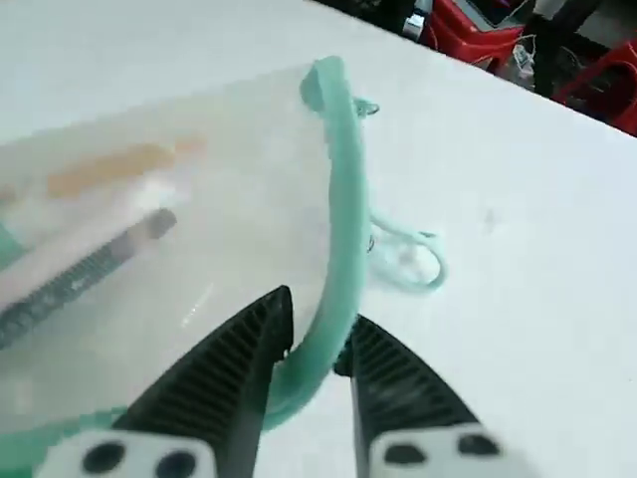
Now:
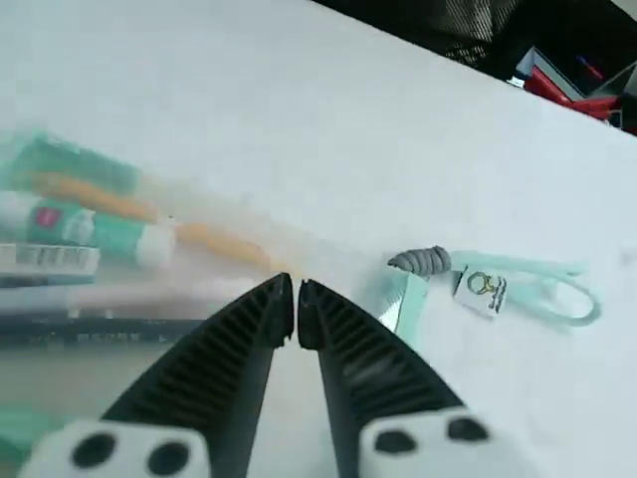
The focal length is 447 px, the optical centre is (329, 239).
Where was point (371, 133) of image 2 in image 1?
[226, 38]
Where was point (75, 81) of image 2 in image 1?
out of view
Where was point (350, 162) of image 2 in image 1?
[200, 78]
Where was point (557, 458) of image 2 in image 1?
hidden
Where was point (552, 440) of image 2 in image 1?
hidden
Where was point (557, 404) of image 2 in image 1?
[405, 328]
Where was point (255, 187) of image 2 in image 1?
[75, 119]
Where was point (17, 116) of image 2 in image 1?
out of view
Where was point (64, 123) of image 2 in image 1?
out of view
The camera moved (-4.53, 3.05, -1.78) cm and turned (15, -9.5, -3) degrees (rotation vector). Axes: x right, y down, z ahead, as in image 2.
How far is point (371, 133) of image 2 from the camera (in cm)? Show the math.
Same point in image 1: (226, 38)
Lens distortion: small
Corrected for the turn = (226, 38) rotated by (-15, 9.5, 3) degrees = (314, 167)
Disparity in x = 314 - 371 = -57 px
Pixels from centre = 314 - 329 = -15 px
Depth = (focal length * move right - pixels from centre * move ahead) / disparity = (447 * (-4.53) - (-15) * (-1.78)) / (-57) = (-2024.91 - 26.7) / (-57) = -2051.61 / (-57) = 36.0 cm
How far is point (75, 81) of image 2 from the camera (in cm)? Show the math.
Same point in image 1: out of view, so can't triangulate
Depth by eye ~ 31.0 cm
